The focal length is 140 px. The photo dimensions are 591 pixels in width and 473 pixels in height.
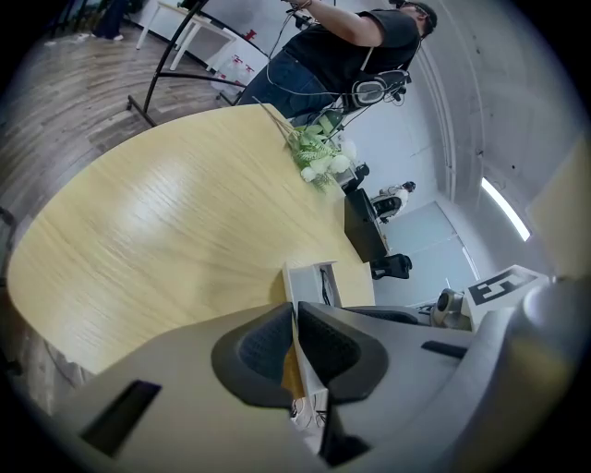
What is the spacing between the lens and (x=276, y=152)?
266mm

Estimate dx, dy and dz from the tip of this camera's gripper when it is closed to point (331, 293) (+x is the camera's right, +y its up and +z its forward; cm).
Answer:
(5.1, -4.2, 10.8)

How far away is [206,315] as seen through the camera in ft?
0.295

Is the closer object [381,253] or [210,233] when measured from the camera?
[210,233]

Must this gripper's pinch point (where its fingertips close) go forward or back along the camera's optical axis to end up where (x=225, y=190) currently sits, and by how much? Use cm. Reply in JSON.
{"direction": "forward", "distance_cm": 3.5}

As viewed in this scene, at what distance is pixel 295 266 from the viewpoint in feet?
0.622

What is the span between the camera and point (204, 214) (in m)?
0.118

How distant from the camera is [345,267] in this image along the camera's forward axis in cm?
32.0

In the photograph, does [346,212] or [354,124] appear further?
[354,124]

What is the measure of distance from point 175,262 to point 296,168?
29.9 cm

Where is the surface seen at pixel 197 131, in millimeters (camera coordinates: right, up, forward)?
(-126, 133, 132)

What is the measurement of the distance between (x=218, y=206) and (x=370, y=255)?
442mm

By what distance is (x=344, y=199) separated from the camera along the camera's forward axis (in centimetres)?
55.8

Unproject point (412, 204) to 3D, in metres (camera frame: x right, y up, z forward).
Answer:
(3.532, 0.938, 3.503)

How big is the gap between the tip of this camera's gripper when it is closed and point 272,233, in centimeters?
9.7

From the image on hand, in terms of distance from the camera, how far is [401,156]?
2.564 metres

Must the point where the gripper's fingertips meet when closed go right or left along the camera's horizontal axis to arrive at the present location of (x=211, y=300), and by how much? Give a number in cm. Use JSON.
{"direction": "left", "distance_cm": 7.7}

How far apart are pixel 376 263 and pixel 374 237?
2.370 meters

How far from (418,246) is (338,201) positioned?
386.7 centimetres

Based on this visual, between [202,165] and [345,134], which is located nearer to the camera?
[202,165]

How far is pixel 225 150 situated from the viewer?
16.2 cm

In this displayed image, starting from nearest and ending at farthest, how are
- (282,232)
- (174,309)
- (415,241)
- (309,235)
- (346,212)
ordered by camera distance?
(174,309)
(282,232)
(309,235)
(346,212)
(415,241)

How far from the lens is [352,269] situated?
1.142 feet

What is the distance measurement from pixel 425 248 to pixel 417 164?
2.108 metres

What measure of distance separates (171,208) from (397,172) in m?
4.121

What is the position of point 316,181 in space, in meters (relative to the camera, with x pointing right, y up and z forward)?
(0.051, 0.138, 0.342)

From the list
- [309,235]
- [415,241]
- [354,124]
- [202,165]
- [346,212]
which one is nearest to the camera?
[202,165]
